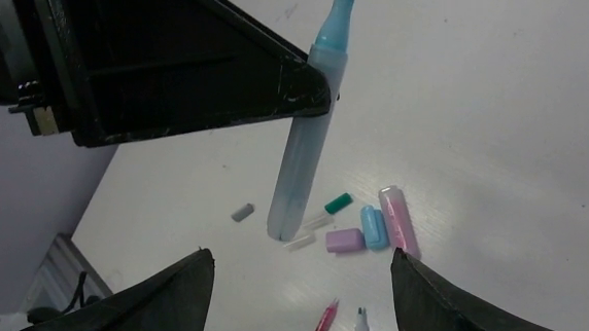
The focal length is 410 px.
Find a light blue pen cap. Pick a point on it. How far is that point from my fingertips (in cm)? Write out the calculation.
Where the fingertips would meet: pixel (300, 262), depth ≈ 14.9 cm
Light blue pen cap: pixel (374, 228), depth ≈ 42.9 cm
Ahead = object depth - fingertip depth = 42.9 - 14.9 = 28.0 cm
Right of the fingertips ≈ 6.8 cm
Down from the fingertips ≈ -0.1 cm
Total distance = √(ahead² + right² + down²) = √(28.0² + 6.8² + (-0.1)²) = 28.8 cm
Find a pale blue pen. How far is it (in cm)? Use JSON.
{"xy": [328, 57], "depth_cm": 14.5}
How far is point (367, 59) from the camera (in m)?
0.507
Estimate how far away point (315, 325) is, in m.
0.454
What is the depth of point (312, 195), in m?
0.499
